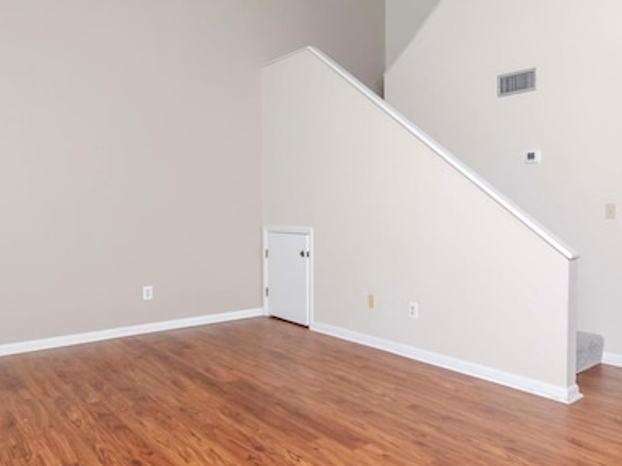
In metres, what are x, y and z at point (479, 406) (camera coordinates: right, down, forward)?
(1.01, 1.04, 3.12)

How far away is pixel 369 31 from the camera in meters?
6.78

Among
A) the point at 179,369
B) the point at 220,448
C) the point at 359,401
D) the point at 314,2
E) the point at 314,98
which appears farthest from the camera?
the point at 314,2

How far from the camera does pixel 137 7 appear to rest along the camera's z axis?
4.59 metres

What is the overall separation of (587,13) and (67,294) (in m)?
4.89

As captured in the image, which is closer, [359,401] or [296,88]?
[359,401]

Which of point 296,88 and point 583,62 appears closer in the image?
point 583,62

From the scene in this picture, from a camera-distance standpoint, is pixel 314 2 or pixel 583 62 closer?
pixel 583 62

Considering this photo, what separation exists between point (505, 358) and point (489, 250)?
728 mm

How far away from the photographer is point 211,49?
5.11 meters

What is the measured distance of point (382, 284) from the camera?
433 cm

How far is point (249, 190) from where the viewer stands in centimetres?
546

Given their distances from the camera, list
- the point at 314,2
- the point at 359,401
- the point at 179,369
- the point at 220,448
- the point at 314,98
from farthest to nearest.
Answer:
1. the point at 314,2
2. the point at 314,98
3. the point at 179,369
4. the point at 359,401
5. the point at 220,448

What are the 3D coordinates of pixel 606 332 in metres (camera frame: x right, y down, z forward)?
(2.32, 0.77, 4.14)

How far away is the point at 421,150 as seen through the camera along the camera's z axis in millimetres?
3951

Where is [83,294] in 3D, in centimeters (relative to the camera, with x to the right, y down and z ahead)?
(-202, 54, 439)

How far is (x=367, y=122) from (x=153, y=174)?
209 centimetres

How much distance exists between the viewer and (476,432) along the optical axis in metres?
2.77

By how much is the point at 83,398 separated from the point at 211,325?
1988 millimetres

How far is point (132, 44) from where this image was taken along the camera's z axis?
4.58 m

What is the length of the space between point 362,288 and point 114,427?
2.40m

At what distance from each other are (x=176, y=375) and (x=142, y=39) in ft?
10.2

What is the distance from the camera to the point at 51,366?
12.4ft
